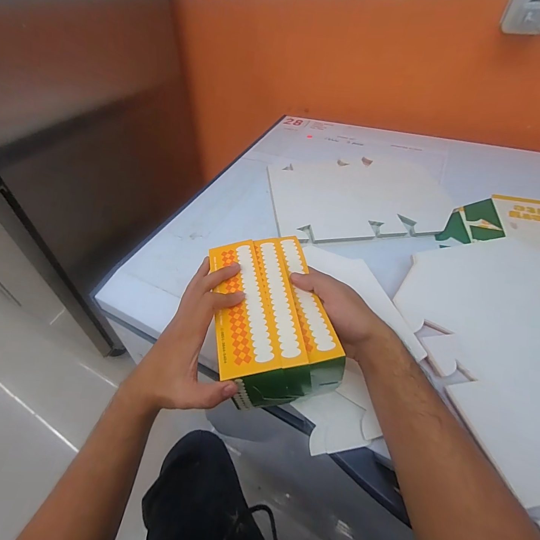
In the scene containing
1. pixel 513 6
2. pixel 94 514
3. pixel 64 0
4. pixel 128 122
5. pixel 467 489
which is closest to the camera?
pixel 467 489

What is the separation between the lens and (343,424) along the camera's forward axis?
1.207ft

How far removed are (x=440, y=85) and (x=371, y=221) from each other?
0.626m

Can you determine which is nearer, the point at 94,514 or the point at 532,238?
the point at 94,514

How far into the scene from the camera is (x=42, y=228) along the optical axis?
1.033m

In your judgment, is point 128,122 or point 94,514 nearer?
point 94,514

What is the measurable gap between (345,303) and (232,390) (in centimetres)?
14.2

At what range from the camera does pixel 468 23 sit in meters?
0.764

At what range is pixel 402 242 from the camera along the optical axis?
542 millimetres

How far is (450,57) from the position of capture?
82.8 centimetres

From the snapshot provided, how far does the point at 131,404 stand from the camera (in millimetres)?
306

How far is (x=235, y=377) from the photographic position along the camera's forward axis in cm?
28.9

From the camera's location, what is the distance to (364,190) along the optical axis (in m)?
0.631

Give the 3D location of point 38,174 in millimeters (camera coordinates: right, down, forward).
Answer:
(-792, -324, 924)

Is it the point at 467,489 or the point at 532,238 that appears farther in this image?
the point at 532,238

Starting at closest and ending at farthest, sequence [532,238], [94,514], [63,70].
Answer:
[94,514] → [532,238] → [63,70]

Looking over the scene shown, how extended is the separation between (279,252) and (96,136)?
1088 millimetres

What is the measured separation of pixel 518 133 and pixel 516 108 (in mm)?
66

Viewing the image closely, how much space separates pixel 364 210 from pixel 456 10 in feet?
2.139

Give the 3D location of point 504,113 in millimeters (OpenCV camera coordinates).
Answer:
(620, -420, 820)

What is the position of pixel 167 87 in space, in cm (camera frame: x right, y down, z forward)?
(-43.4, -77.3, 116.4)

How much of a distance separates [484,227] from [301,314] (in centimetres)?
45.5

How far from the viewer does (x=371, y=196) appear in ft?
2.020
